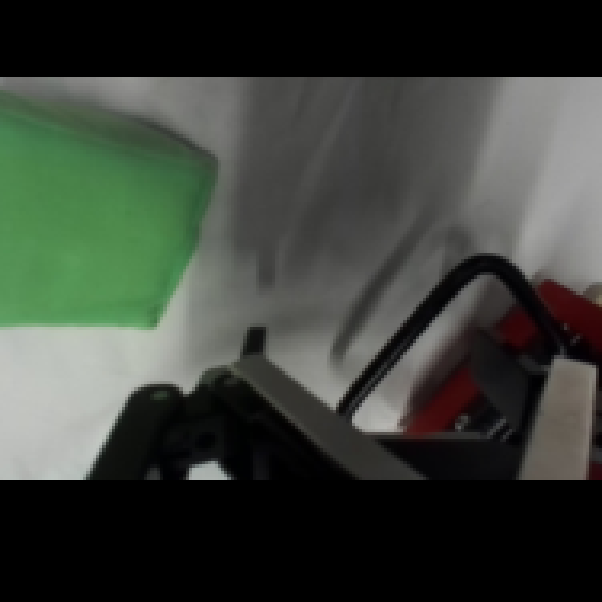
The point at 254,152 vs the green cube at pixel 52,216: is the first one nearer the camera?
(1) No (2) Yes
(1)
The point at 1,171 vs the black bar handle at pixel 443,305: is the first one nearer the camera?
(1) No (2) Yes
(2)
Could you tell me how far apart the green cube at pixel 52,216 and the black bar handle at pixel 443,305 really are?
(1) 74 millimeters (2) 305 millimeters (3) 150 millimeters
(3)
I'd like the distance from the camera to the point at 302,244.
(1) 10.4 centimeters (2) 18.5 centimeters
(2)
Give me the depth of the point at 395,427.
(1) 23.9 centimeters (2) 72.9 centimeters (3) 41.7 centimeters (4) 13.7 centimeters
(1)
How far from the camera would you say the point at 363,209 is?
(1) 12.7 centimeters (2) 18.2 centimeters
(2)
